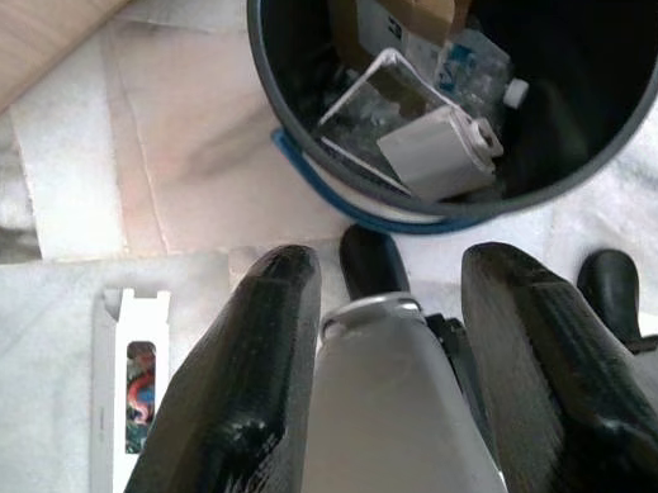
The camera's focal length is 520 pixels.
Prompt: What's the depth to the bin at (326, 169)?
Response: ~13.9 in

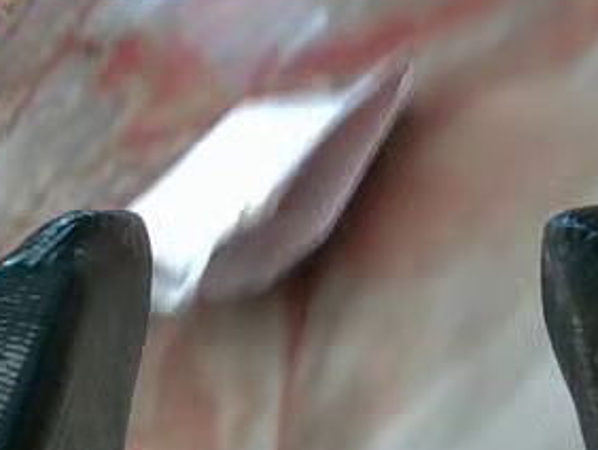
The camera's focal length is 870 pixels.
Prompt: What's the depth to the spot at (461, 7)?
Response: ~11.9 in

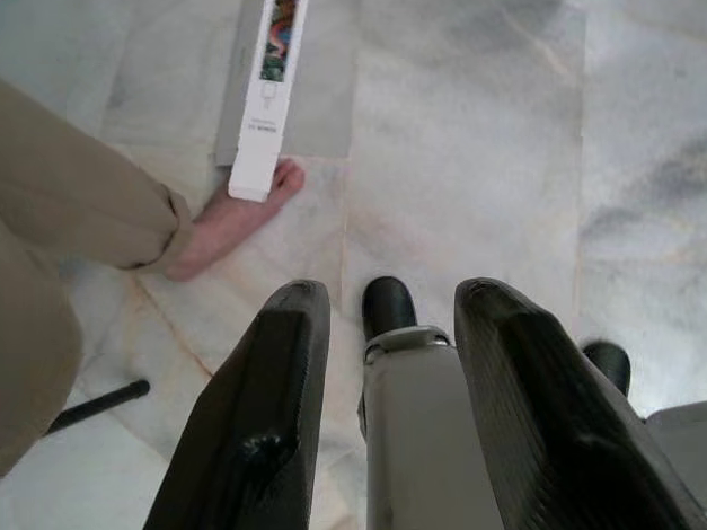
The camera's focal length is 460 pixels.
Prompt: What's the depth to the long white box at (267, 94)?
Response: ~24.9 in

